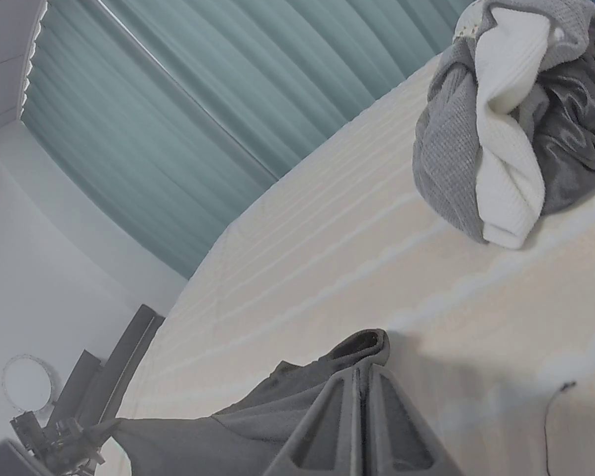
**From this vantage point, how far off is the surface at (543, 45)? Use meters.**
0.080 meters

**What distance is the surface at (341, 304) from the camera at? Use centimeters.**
23.9 centimeters

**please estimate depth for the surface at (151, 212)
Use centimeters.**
212.7 centimeters

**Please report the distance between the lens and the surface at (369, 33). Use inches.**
41.0 inches

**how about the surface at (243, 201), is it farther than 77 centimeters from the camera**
yes

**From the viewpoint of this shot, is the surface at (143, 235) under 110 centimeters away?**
no

